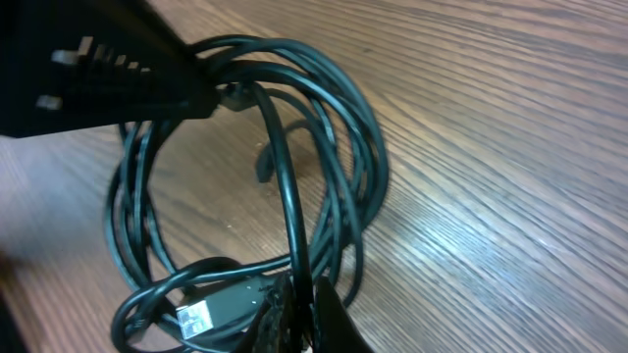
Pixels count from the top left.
From the viewpoint of this shot, is pixel (28, 286) under 70cm away?

Yes

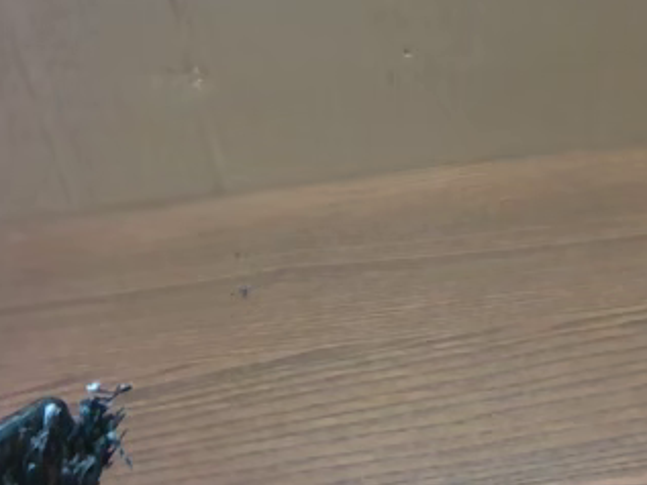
From the viewpoint of this shot, is pixel (313, 25) under 130cm away?

Yes

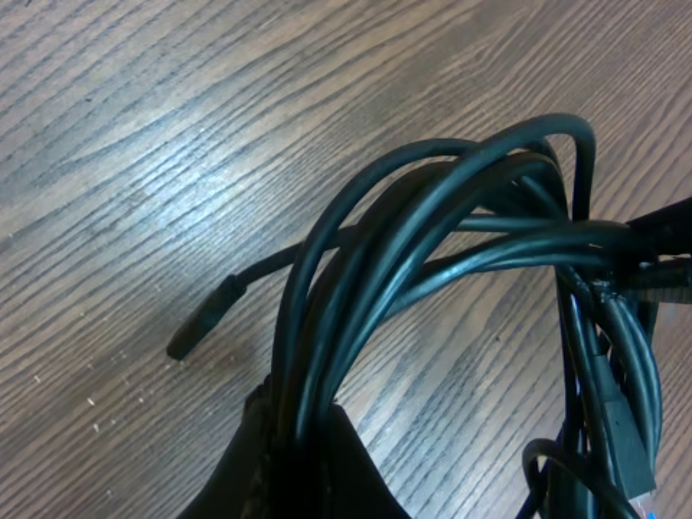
From the viewpoint of this shot, is pixel (537, 413) under 50cm away?

Yes

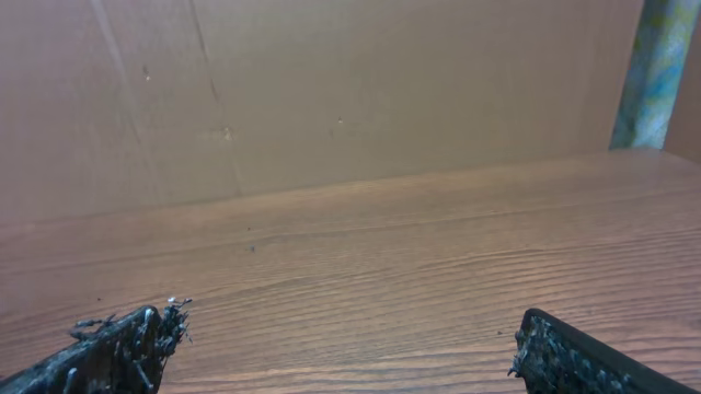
From the viewpoint of this shot, is pixel (457, 304) under 55cm away?

Yes

